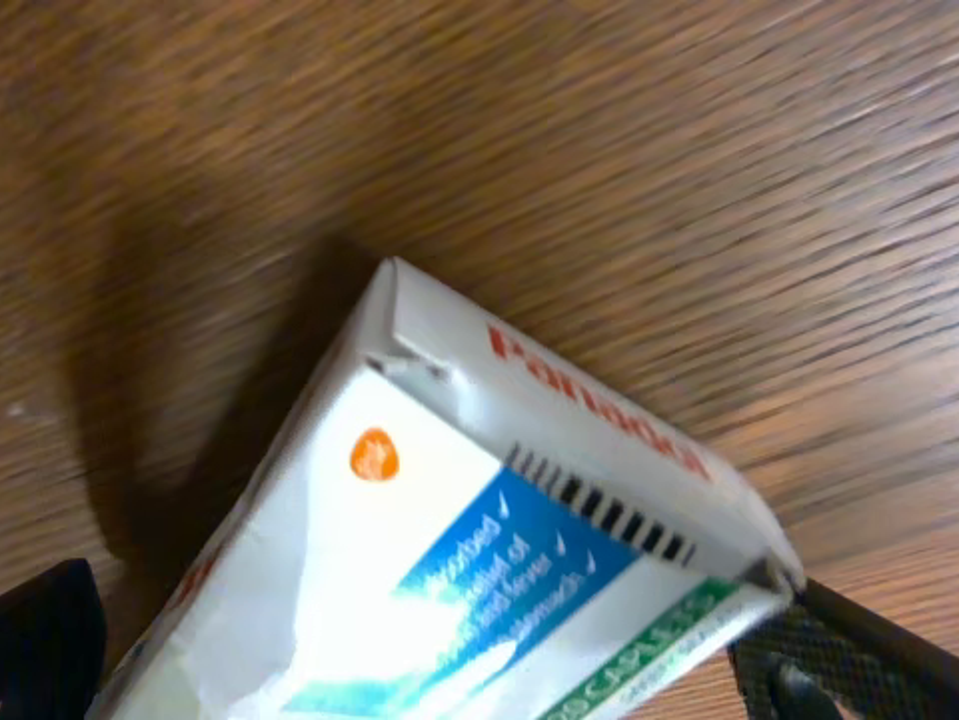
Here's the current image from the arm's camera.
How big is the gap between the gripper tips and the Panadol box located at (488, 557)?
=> 1.4 inches
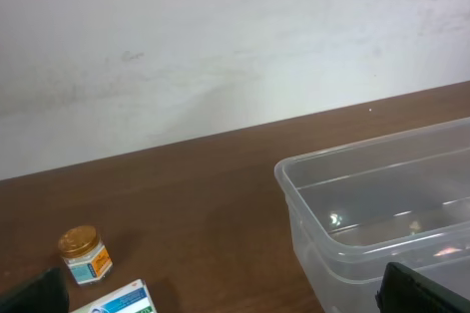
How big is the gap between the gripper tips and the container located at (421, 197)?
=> 12.9 inches
